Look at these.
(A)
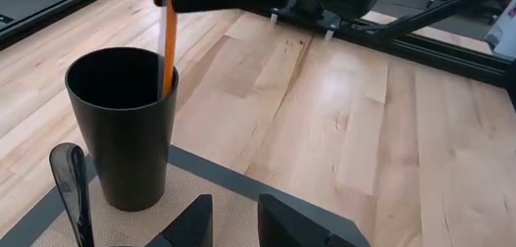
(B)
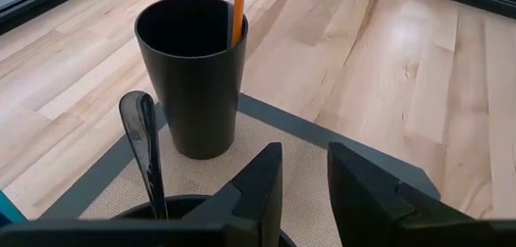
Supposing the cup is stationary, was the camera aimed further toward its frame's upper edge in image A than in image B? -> yes
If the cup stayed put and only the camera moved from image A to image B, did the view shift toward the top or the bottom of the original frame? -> the bottom
